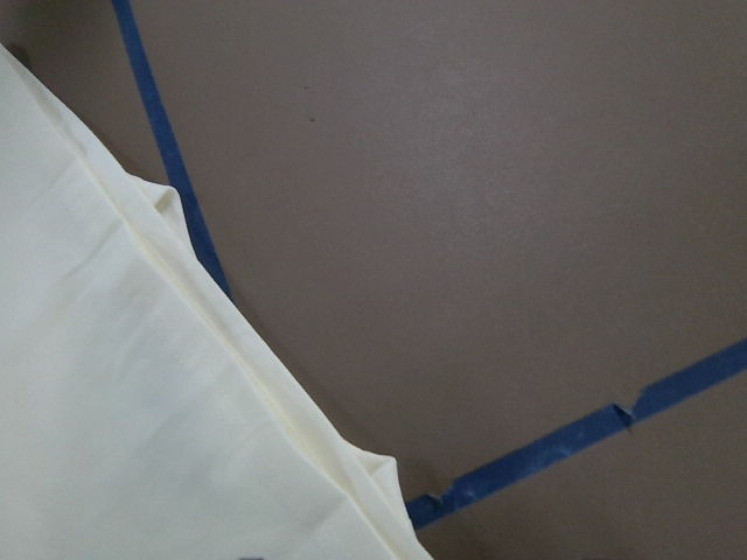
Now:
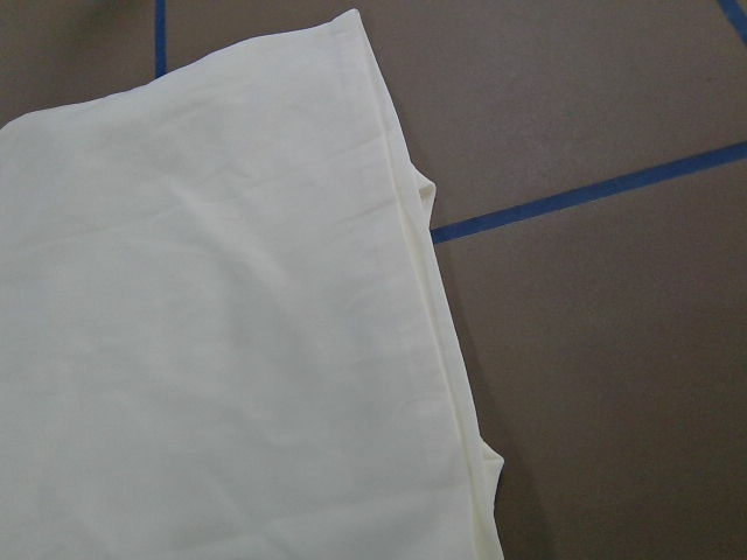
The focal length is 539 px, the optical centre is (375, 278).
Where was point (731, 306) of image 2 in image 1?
out of view
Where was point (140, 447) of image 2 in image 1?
out of view
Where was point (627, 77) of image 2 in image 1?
out of view
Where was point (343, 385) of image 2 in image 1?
out of view
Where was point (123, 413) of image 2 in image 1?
out of view
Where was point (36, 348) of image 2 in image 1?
out of view
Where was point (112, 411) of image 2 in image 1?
out of view
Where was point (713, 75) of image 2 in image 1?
out of view
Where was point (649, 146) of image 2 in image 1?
out of view
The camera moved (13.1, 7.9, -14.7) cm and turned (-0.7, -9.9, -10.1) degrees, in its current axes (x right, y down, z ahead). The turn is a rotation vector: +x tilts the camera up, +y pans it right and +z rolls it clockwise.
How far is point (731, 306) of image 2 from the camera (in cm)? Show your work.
Match in image 1: out of view, so can't triangulate
Estimated depth ≈ 27.1 cm
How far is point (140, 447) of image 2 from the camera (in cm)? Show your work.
Match in image 1: out of view, so can't triangulate
Estimated depth ≈ 31.4 cm
